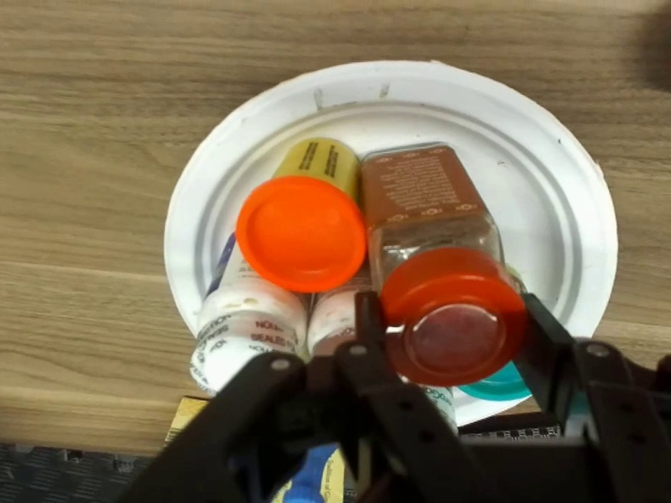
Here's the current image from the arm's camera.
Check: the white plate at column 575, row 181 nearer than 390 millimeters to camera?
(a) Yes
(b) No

(a)

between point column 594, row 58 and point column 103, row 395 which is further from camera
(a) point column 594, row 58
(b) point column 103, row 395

(b)

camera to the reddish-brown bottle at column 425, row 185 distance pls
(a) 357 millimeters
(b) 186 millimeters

(b)

